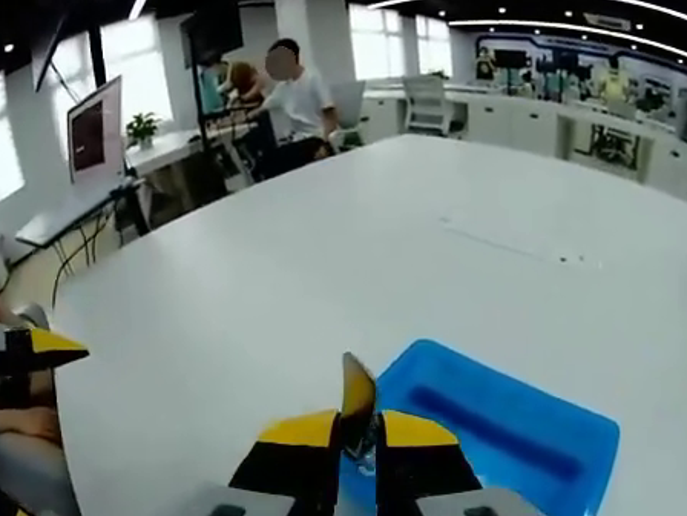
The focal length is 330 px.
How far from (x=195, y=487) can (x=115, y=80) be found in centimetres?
75.2

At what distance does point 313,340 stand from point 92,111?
0.771m

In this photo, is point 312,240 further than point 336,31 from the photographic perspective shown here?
No

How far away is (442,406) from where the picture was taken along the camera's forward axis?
0.228m

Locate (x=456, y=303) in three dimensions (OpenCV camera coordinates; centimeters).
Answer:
(12.4, 5.1, 34.1)

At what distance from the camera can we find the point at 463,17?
183.01 inches

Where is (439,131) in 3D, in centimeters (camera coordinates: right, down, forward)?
(85.7, -113.9, 267.5)

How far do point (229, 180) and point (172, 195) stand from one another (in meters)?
0.540

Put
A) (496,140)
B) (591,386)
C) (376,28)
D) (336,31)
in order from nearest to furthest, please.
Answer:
(591,386)
(496,140)
(336,31)
(376,28)

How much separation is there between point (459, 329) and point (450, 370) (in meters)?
0.098

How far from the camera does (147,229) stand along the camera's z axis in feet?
2.560

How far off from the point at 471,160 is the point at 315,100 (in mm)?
1425

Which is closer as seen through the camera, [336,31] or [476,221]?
[476,221]

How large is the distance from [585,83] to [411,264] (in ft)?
16.361

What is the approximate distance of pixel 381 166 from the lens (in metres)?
0.793

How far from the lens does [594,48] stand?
9.944 ft

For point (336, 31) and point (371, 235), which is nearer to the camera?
point (371, 235)

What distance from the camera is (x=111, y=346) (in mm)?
328

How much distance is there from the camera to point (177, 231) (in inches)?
23.83

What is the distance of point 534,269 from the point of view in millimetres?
369

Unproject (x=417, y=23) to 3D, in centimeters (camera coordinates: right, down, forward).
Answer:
(136.5, -441.8, 485.0)

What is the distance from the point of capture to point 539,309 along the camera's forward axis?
31.0cm

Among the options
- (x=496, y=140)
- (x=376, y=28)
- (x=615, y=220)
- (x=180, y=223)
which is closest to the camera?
(x=615, y=220)
